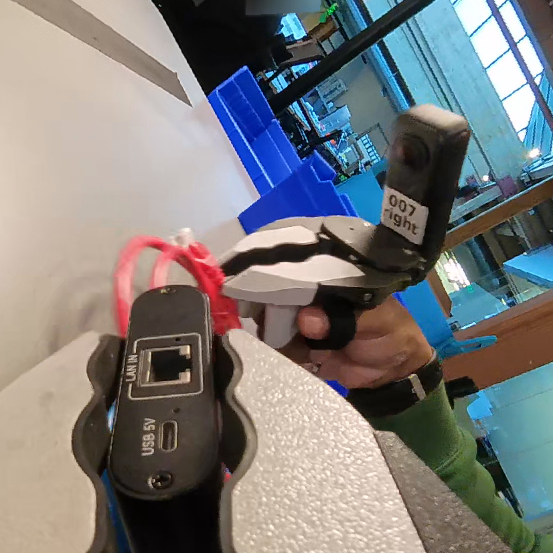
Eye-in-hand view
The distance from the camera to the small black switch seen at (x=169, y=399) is 0.109 metres.
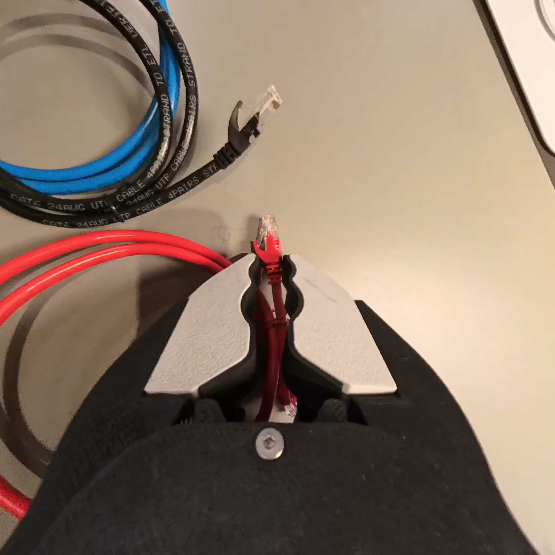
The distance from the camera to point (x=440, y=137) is 0.177 metres.
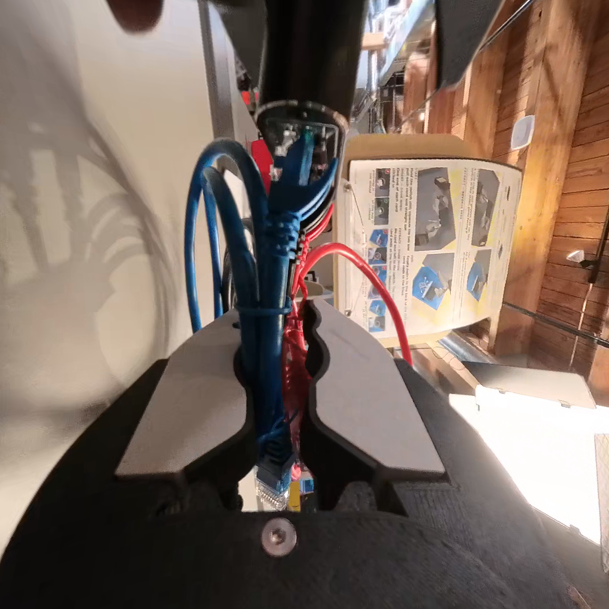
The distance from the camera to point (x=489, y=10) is 0.083 metres.
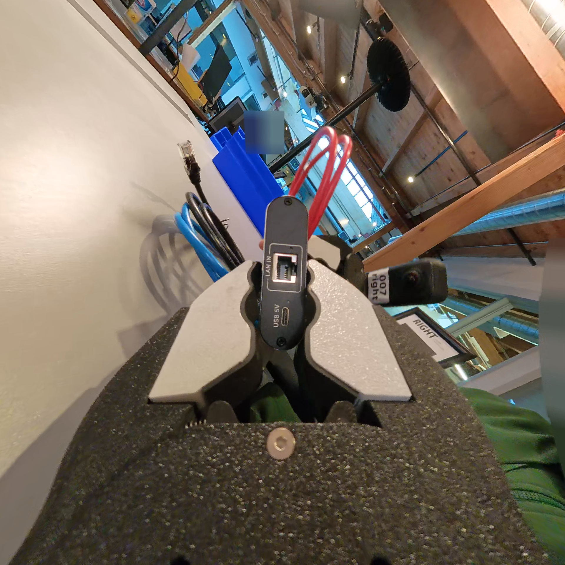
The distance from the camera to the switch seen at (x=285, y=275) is 0.116 metres.
